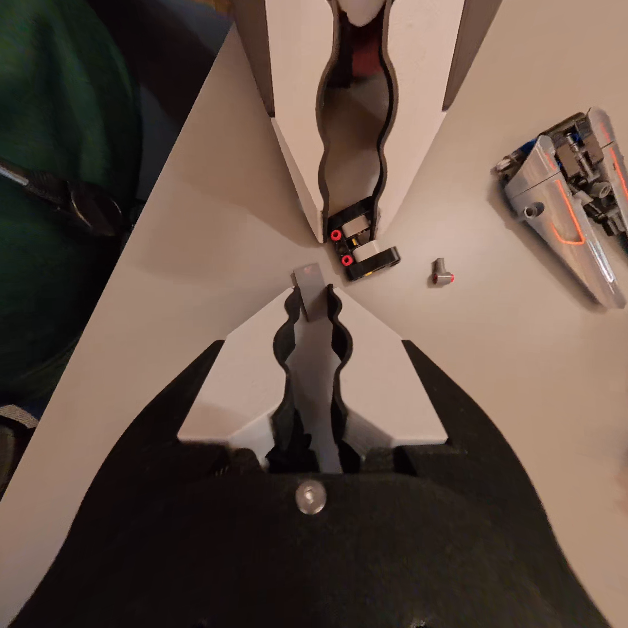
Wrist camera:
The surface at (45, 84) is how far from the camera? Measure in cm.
About 12.7 centimetres.
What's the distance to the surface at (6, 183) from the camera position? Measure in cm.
Looks like 12.0 centimetres.
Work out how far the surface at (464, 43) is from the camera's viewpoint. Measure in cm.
It's 9.5 centimetres away.
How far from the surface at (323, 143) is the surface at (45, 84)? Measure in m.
They're about 0.138 metres apart.
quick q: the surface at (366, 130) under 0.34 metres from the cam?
Yes.
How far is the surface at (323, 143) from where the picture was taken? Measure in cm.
11.9 centimetres, roughly.
